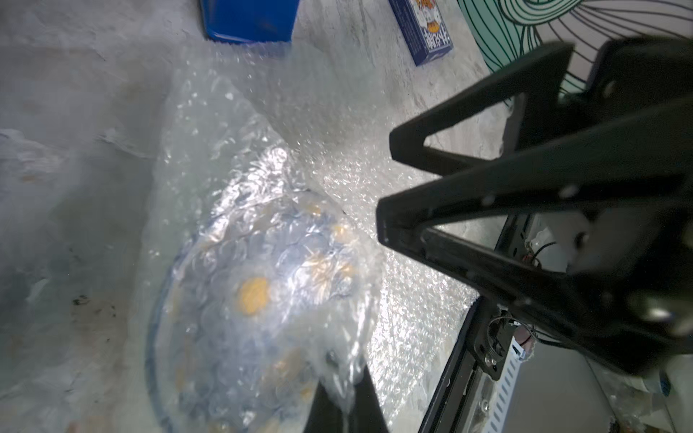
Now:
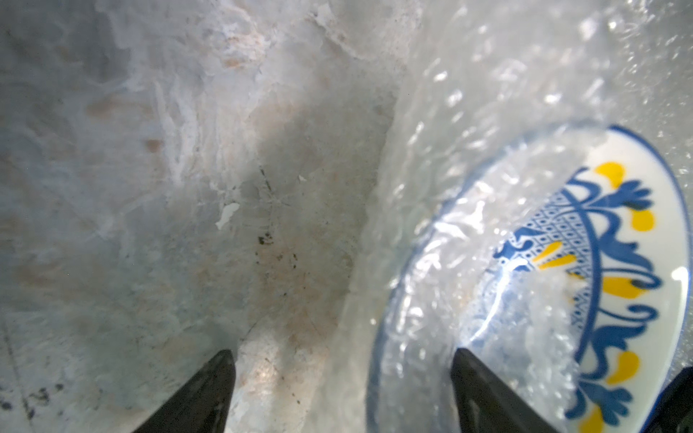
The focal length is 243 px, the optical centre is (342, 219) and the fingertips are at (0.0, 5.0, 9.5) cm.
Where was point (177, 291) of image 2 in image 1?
out of view
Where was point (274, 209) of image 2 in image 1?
[86, 275]
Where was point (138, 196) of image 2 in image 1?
out of view
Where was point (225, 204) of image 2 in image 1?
[34, 281]
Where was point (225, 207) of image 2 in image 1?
[34, 284]
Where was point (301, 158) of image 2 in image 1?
[107, 232]
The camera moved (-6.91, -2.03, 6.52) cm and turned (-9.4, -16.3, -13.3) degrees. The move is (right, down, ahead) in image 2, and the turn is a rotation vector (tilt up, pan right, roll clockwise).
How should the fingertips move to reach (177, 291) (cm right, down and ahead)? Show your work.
Same point in image 1: out of view, so can't triangulate
Depth by eye: about 9.5 cm
Right of the camera = (x - centre x) * depth / focal length = (177 - 342) * 9.5 / 243 = -6.5 cm
Down from the camera = (y - centre y) * depth / focal length = (291 - 219) * 9.5 / 243 = 2.8 cm
From the fingertips = (right, down, depth) - fingertips = (-6.5, 2.8, 9.5) - (0.0, 5.0, 9.5) = (-6.5, -2.2, 0.0) cm
Would closing now pinch that exact spot? no
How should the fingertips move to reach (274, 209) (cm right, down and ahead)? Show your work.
Same point in image 1: (86, 275)
Lens distortion: small
Without the rotation = (86, 275) rotated by (9.4, 16.3, 13.3) degrees = (201, 187)
Parallax in x = 201 - 274 = -73 px
Pixels from centre = 201 - 342 = -141 px
Depth = (focal length * move right - pixels from centre * move ahead) / parallax = (243 * (-6.91) - (-141) * 6.52) / (-73) = (-1679.13 - (-919.32)) / (-73) = -759.81 / (-73) = 10.4 cm
Right of the camera = (x - centre x) * depth / focal length = (274 - 342) * 10.4 / 243 = -2.9 cm
Down from the camera = (y - centre y) * depth / focal length = (209 - 219) * 10.4 / 243 = -0.4 cm
From the fingertips = (right, down, depth) - fingertips = (-2.9, -0.4, 10.4) - (0.0, 5.0, 9.5) = (-2.9, -5.4, 0.9) cm
Would closing now pinch that exact spot? no
